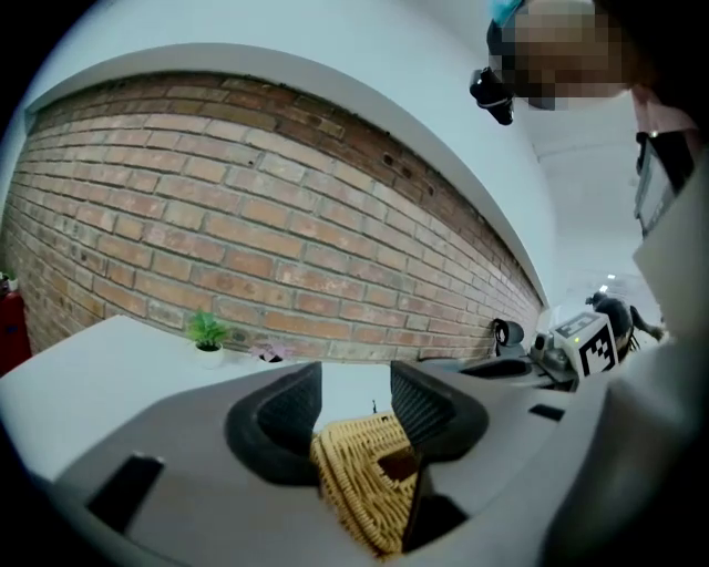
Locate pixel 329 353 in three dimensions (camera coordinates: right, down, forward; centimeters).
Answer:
(-6.9, 19.8, 44.0)

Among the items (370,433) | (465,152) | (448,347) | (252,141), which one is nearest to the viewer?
(370,433)

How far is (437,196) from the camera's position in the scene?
0.53 m

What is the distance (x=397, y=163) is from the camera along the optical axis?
45.3 centimetres

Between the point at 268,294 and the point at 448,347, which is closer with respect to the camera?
the point at 268,294

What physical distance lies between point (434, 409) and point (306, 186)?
0.45 meters

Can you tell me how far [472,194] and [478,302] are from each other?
522mm

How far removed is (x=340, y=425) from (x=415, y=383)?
5.57 inches

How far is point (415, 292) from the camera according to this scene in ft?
1.77

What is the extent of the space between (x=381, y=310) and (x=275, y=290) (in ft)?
0.98

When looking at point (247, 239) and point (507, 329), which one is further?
point (507, 329)

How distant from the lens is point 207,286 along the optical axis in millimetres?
304

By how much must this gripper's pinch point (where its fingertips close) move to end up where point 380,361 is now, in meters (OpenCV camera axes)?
(0.077, 0.206, 0.404)

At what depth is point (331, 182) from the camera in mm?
387

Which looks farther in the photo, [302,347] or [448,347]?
[448,347]

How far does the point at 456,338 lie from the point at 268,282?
0.79m

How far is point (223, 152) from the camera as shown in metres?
0.27

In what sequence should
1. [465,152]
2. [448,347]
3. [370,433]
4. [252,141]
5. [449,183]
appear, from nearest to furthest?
[370,433] → [252,141] → [465,152] → [449,183] → [448,347]

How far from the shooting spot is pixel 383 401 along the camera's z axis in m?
0.33

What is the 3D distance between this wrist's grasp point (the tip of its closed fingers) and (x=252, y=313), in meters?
0.35

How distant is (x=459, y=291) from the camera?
648 mm

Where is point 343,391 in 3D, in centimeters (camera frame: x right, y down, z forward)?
(-2.4, 24.5, 33.7)

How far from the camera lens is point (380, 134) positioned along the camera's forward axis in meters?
0.42

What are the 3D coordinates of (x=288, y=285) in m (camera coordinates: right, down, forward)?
(-0.155, 0.006, 0.379)

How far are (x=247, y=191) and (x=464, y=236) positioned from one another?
0.78 m

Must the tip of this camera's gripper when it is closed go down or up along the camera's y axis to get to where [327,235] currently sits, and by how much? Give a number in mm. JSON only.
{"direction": "up", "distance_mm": 170}

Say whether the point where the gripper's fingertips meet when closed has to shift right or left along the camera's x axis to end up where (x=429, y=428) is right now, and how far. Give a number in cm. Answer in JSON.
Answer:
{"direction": "right", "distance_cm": 2.8}
